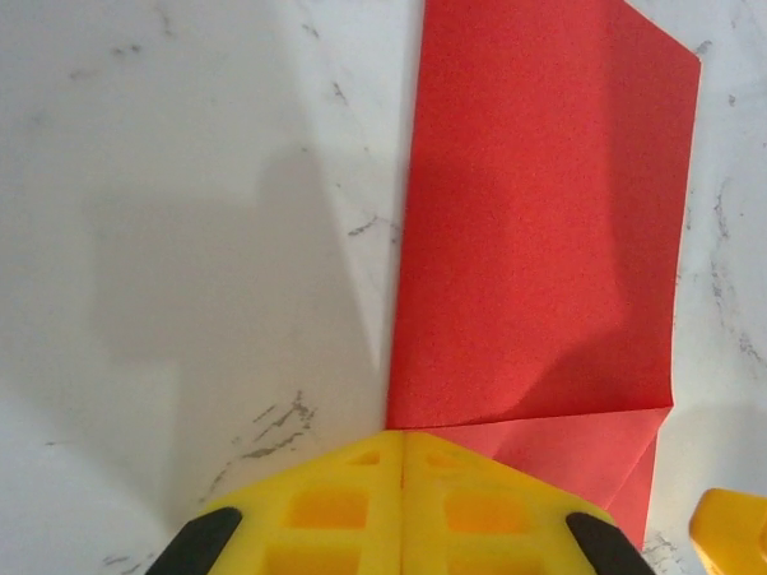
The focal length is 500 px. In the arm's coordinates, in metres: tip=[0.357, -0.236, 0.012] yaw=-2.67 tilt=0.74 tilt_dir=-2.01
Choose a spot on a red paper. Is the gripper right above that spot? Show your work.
Red paper: at (554, 117)
Going straight down, the gripper lands at: (399, 457)
Offset right in the image: about 0.040 m
Offset up in the image: about 0.069 m
Image right, in the arm's axes = (cos(yaw), sin(yaw)) = (cos(-2.67), sin(-2.67)) = (-0.891, -0.454)
Image up, in the arm's axes = (-sin(yaw), cos(yaw)) = (0.454, -0.891)
Move = offset right * image right + offset up * image up = 0.040 * (-0.891, -0.454) + 0.069 * (0.454, -0.891) = (-0.004, -0.080) m
New position = tip + move = (0.357, -0.236) + (-0.004, -0.080) = (0.353, -0.316) m
Length of the move = sqrt((-0.004)^2 + (-0.080)^2) = 0.080 m
Lined up (within 0.02 m)? 0.080 >= 0.02, so no
